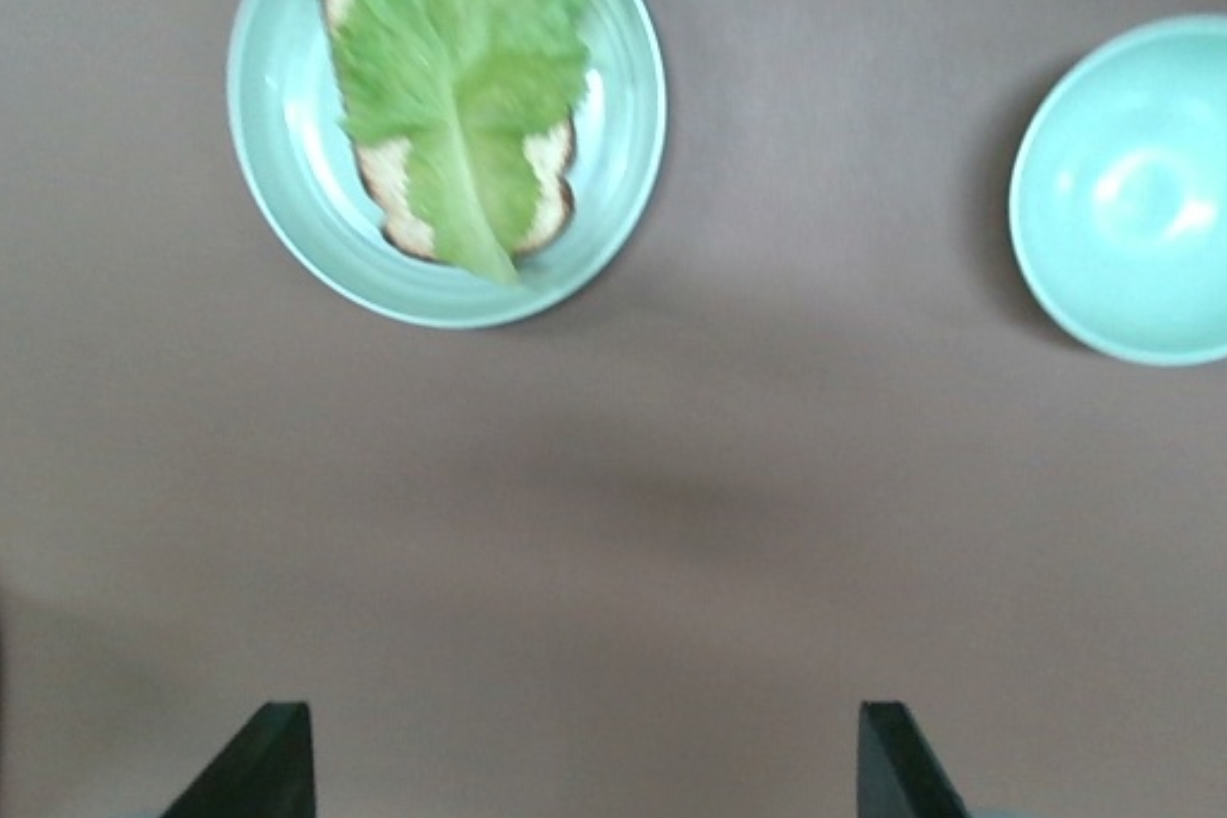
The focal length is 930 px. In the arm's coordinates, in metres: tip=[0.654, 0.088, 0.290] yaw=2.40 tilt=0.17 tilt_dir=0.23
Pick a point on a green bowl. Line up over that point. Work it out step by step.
Green bowl: pixel (1189, 190)
Spot straight below the gripper: (681, 362)
Error right in the picture ≈ 0.225 m
Error up in the picture ≈ 0.080 m
Picture right, in the arm's axes = (cos(yaw), sin(yaw)) = (cos(2.40), sin(2.40)) = (-0.737, 0.675)
Picture up, in the arm's axes = (-sin(yaw), cos(yaw)) = (-0.675, -0.737)
Move = error right × picture right + error up × picture up = 0.225 × (-0.737, 0.675) + 0.080 × (-0.675, -0.737) = (-0.220, 0.093) m
New position = tip + move = (0.654, 0.088) + (-0.220, 0.093) = (0.434, 0.181) m
Distance to move = √((-0.220)² + 0.093²) = 0.239 m
Lined up to begin with (within 0.02 m)? 0.239 ≥ 0.02, so no
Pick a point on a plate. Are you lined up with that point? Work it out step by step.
Plate: pixel (269, 101)
Spot straight below the gripper: (681, 362)
Error right in the picture ≈ -0.190 m
Error up in the picture ≈ 0.127 m
Picture right, in the arm's axes = (cos(yaw), sin(yaw)) = (cos(2.40), sin(2.40)) = (-0.737, 0.675)
Picture up, in the arm's axes = (-sin(yaw), cos(yaw)) = (-0.675, -0.737)
Move = error right × picture right + error up × picture up = -0.190 × (-0.737, 0.675) + 0.127 × (-0.675, -0.737) = (0.054, -0.222) m
New position = tip + move = (0.654, 0.088) + (0.054, -0.222) = (0.708, -0.134) m
Distance to move = √(0.054² + (-0.222)²) = 0.228 m
Lined up (within 0.02 m)? 0.228 ≥ 0.02, so no
